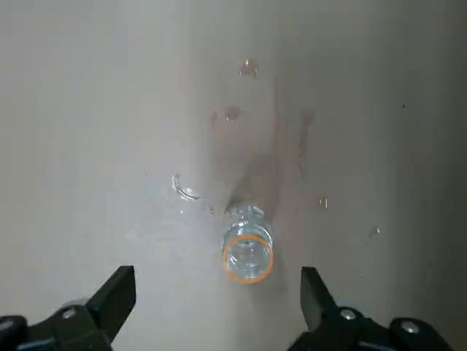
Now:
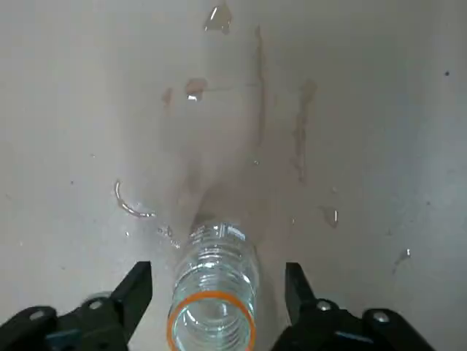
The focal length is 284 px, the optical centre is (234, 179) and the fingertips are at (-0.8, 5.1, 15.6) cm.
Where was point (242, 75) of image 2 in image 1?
[264, 105]
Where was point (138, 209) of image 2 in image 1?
[190, 194]
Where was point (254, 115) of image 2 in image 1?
[271, 132]
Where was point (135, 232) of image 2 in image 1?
[188, 210]
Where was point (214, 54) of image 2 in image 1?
[246, 90]
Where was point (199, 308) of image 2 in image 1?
[241, 246]
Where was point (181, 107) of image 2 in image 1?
[222, 125]
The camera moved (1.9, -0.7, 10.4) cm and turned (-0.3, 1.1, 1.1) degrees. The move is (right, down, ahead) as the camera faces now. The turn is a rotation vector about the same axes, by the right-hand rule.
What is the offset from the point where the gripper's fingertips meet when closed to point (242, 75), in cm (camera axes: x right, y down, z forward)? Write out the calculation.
Match in image 1: (264, 105)
Lens distortion: small
Without the rotation = (264, 105) rotated by (0.3, -1.1, -1.1) degrees = (257, 103)
Parallax in y = 103 - 75 = 28 px
Pixels from centre = 103 - 179 = -76 px
Depth = (focal length × move down - pixels from centre × move ahead) / parallax = (284 × (-0.7) - (-76) × 10.4) / 28 = (-198.8 - (-790.4)) / 28 = 591.6 / 28 = 21.1 cm
Right of the camera = (x - centre x) × depth / focal length = (242 - 234) × 21.1 / 284 = 0.6 cm
Down from the camera = (y - centre y) × depth / focal length = (75 - 179) × 21.1 / 284 = -7.7 cm
Offset = (right, down, depth) - fingertips = (0.6, -7.7, 21.1) - (-0.8, 5.1, 15.6) = (1.4, -12.8, 5.5) cm
Is that point where the fingertips would close? no
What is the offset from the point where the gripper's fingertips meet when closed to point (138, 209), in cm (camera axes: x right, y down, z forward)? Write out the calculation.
Match in image 1: (190, 194)
Lens distortion: small
Without the rotation = (190, 194) rotated by (0.3, -1.1, -1.1) degrees = (185, 193)
Parallax in x = 185 - 138 = 47 px
Pixels from centre = 185 - 234 = -49 px
Depth = (focal length × move right - pixels from centre × move ahead) / parallax = (284 × 1.9 - (-49) × 10.4) / 47 = (539.6 - (-509.6)) / 47 = 1049.2 / 47 = 22.3 cm
Right of the camera = (x - centre x) × depth / focal length = (138 - 234) × 22.3 / 284 = -7.5 cm
Down from the camera = (y - centre y) × depth / focal length = (209 - 179) × 22.3 / 284 = 2.4 cm
Offset = (right, down, depth) - fingertips = (-7.5, 2.4, 22.3) - (-0.8, 5.1, 15.6) = (-6.7, -2.7, 6.7) cm
Is that point where the fingertips would close? no
